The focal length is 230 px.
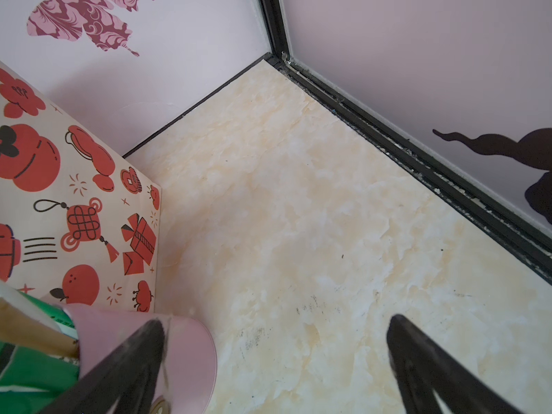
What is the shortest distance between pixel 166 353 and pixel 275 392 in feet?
0.369

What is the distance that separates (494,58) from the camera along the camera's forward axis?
8.28 inches

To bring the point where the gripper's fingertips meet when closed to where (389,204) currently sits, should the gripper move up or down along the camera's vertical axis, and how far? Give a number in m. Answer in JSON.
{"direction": "up", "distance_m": 0.049}

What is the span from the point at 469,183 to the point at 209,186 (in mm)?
373

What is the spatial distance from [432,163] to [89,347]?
41.1 cm

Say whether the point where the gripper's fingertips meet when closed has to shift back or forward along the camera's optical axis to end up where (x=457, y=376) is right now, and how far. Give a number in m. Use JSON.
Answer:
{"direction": "back", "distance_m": 0.031}

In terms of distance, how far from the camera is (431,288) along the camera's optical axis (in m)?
0.236

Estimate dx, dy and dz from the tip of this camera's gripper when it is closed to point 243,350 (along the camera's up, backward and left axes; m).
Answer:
(-0.100, -0.164, 0.034)

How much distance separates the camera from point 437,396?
0.078 metres

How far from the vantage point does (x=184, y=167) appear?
0.408 metres

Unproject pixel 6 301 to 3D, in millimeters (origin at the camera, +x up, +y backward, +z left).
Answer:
(-38, -101, 116)

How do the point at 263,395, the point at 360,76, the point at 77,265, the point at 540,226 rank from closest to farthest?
the point at 77,265 < the point at 263,395 < the point at 540,226 < the point at 360,76

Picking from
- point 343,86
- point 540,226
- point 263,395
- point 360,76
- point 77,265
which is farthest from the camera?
point 343,86

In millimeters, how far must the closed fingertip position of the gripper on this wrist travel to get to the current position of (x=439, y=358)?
57

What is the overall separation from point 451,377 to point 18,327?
166 millimetres

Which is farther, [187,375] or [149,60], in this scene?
[149,60]

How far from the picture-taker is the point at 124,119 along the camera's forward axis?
467 mm

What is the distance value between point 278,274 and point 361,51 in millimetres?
327

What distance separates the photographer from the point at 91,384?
0.065m

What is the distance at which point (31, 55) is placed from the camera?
34.8 centimetres

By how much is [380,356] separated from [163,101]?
54.4 centimetres

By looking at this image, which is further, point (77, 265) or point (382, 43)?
point (382, 43)

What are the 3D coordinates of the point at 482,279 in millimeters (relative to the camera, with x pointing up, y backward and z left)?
(-65, -228, -199)

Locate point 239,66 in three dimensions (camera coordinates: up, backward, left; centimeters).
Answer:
(29.8, -51.2, 8.3)

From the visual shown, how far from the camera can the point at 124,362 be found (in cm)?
7.4

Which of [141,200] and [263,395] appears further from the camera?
[141,200]

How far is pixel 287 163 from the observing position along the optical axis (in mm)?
349
